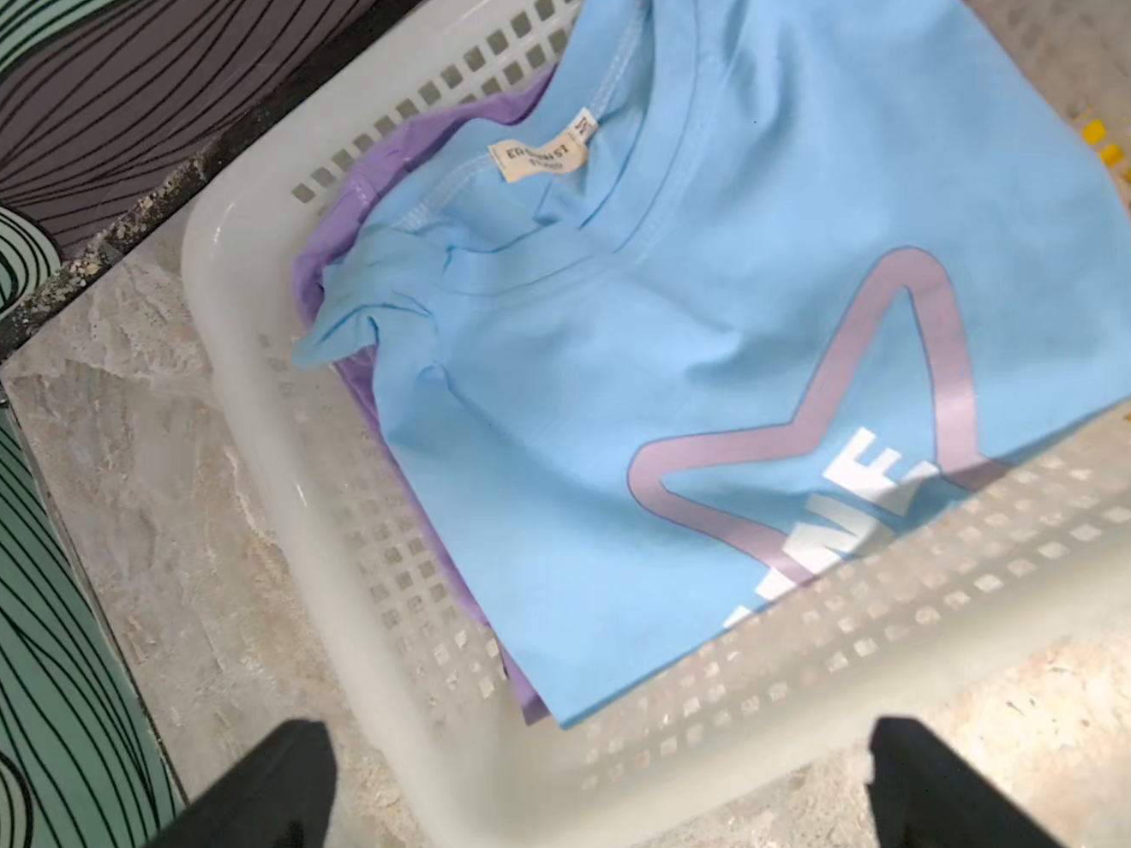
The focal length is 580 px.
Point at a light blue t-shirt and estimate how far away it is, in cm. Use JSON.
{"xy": [724, 345], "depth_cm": 22.3}
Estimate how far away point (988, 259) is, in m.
0.19
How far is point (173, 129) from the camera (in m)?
0.34
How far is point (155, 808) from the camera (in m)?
0.37
